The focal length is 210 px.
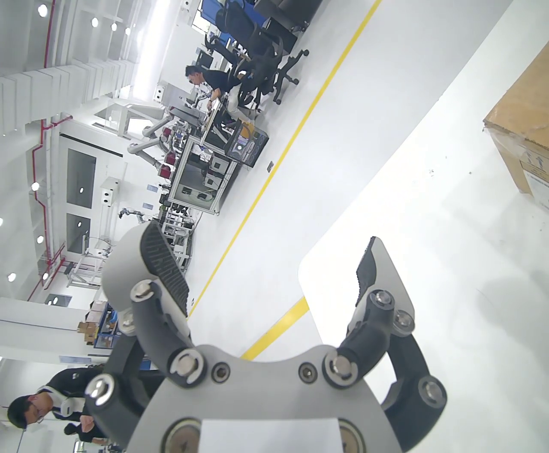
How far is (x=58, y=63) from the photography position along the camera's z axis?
467.7 centimetres

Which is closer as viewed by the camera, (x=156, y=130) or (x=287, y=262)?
(x=287, y=262)

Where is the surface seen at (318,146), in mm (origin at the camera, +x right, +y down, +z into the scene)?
(419, -696, 1710)

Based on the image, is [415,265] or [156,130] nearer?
[415,265]

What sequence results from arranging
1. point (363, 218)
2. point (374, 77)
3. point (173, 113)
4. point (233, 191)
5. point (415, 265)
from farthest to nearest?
point (233, 191), point (173, 113), point (374, 77), point (363, 218), point (415, 265)

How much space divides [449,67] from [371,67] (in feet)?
1.997

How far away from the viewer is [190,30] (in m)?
6.035

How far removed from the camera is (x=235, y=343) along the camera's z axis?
78.80 inches

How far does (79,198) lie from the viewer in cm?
674.4

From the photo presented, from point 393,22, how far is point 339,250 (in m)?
1.883

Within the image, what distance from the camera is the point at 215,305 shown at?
105.52 inches

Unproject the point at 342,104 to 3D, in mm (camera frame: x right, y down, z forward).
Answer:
(585, -975, 1572)

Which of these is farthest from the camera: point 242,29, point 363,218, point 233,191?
point 233,191

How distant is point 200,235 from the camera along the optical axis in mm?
4586

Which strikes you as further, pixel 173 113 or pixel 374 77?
pixel 173 113

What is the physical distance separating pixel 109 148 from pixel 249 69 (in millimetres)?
6516

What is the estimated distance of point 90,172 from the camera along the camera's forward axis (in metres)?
6.592

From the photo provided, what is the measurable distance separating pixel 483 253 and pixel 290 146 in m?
2.069

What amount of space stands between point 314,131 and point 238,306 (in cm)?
186.9

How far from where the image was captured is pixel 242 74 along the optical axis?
3.045 m

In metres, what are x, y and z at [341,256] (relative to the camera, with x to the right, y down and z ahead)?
(0.162, 0.060, 0.454)

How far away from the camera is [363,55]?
150.1 centimetres

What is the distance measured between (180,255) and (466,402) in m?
5.193
